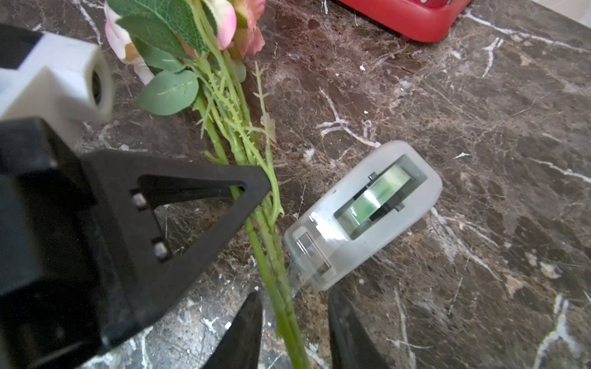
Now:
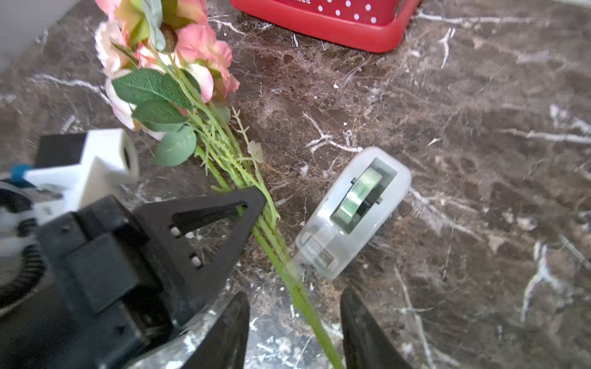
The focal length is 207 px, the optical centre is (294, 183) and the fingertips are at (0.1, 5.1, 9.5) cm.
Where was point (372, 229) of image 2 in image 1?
[385, 240]
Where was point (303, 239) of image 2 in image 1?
[296, 234]
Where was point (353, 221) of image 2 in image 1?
[361, 225]
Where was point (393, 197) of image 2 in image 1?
[418, 206]
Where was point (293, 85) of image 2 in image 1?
[314, 55]
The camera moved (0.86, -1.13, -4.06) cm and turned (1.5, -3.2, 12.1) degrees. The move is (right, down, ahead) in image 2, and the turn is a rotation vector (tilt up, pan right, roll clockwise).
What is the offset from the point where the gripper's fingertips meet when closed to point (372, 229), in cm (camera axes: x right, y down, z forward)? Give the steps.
In image 1: (385, 240)
Lens distortion: small
Without the rotation = (385, 240) rotated by (-1.5, 3.2, -12.1) degrees = (411, 225)
Disparity in x = 411 - 372 = 39 px
Pixels from centre = 411 - 294 = 117 px
Depth = (focal length * move right - pixels from centre * move ahead) / disparity = (207 * 0.86 - 117 * (-4.06)) / 39 = (178.02 - (-475.02)) / 39 = 653.04 / 39 = 16.7 cm
Right of the camera: about 6.3 cm
Down from the camera: about 3.5 cm
From the fingertips = (right, down, depth) - fingertips = (6.3, 3.5, 16.7) - (0.1, 5.1, 9.5) = (6.2, -1.6, 7.2) cm
Would closing now pinch that exact spot? no
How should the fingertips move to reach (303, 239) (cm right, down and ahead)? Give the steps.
In image 1: (296, 234)
Lens distortion: small, but non-square pixels can throw off triangulation
Depth: about 18.2 cm
Right of the camera: about 0.8 cm
Down from the camera: about 4.6 cm
From the fingertips = (right, down, depth) - fingertips = (0.8, 4.6, 18.2) - (0.1, 5.1, 9.5) = (0.7, -0.5, 8.7) cm
Would closing now pinch that exact spot? no
